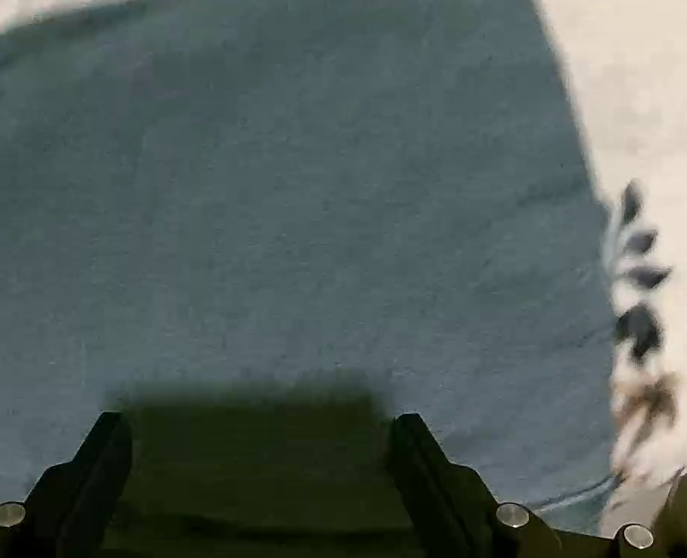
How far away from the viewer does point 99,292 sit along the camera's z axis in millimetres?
142

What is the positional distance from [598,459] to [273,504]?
11.4cm

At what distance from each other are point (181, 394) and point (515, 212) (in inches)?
4.80

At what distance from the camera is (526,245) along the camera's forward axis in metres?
0.141

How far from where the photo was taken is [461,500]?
0.268 feet

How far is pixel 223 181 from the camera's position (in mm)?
143

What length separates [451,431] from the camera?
0.139m

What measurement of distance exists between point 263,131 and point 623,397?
0.154m

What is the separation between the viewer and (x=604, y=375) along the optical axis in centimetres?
14.1

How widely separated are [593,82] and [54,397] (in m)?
0.237

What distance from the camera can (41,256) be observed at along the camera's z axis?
0.142m

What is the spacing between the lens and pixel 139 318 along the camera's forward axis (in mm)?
143

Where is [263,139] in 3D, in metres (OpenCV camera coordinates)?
(-0.024, -0.045, 0.143)

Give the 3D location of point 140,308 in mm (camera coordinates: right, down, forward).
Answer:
(-66, 9, 143)

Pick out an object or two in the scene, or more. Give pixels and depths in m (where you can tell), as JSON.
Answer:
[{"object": "bedspread", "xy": [679, 51]}, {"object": "pants", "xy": [225, 180], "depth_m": 0.143}]
